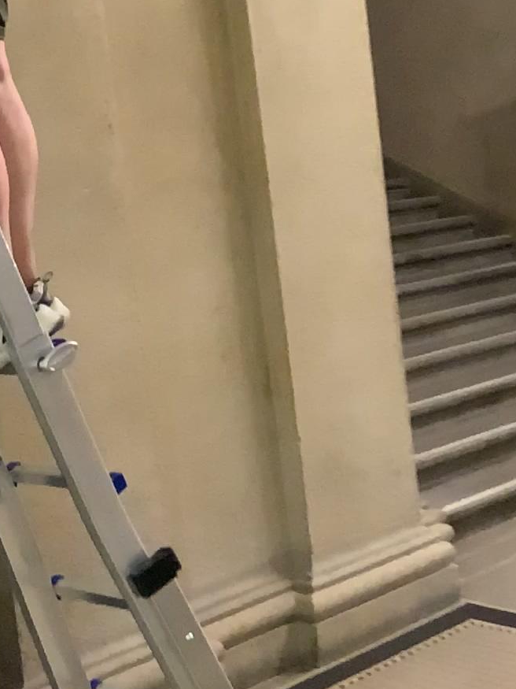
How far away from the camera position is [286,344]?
422 centimetres

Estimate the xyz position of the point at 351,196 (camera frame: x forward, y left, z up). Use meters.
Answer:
(4.34, -0.33, 0.51)

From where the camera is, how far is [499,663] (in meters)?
3.93

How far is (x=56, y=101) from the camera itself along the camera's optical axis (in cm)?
365

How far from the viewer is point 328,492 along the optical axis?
4.35 meters

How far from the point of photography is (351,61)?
434 cm

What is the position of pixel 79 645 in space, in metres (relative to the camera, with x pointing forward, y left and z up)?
(3.35, 0.46, -0.78)

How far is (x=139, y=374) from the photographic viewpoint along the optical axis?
3.85 meters

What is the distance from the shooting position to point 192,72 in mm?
4013

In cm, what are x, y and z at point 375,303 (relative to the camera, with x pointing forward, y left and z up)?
(444, -42, 15)

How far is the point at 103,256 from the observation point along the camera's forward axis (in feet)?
12.2

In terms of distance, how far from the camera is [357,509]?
14.5ft
